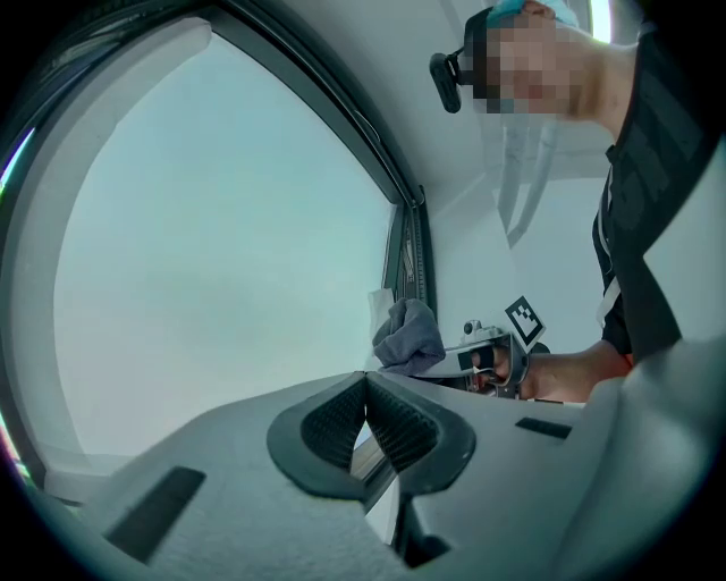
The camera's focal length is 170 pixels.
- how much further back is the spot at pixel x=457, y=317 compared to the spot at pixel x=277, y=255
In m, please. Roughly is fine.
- Depth difference is 0.21 m.
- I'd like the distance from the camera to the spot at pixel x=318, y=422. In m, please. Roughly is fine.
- I'd estimate 0.06 m.
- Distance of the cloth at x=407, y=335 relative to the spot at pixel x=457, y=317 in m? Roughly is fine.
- roughly 0.42 m
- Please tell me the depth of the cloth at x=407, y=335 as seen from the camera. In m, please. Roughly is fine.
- 0.16 m or so.
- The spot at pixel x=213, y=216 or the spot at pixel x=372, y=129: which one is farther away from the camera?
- The spot at pixel x=372, y=129, it's more distant.
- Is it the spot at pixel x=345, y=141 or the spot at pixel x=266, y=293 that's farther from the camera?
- the spot at pixel x=345, y=141
